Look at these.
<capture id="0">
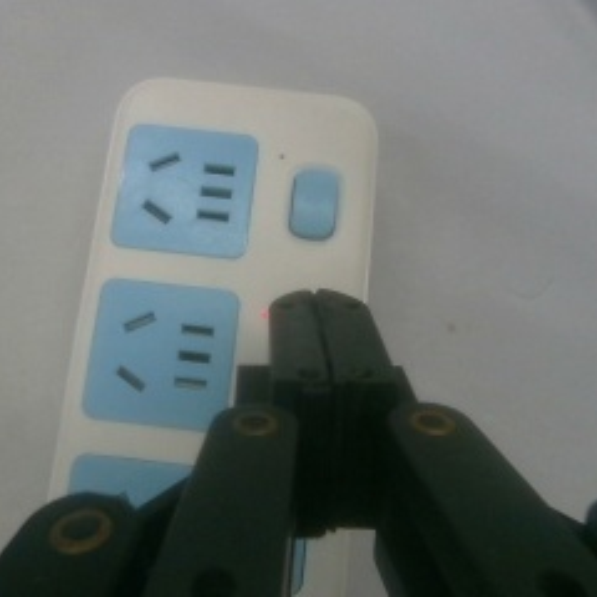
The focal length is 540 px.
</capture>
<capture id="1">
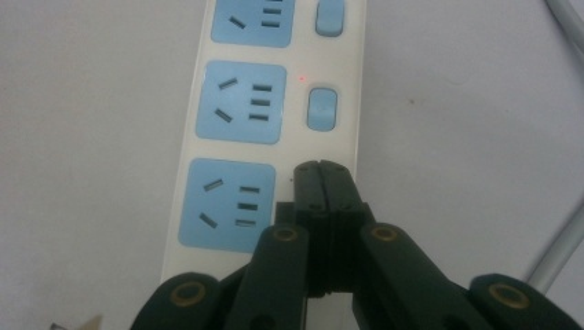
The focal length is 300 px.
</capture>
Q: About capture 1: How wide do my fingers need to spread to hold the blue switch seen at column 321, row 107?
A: The blue switch seen at column 321, row 107: about 0.011 meters.
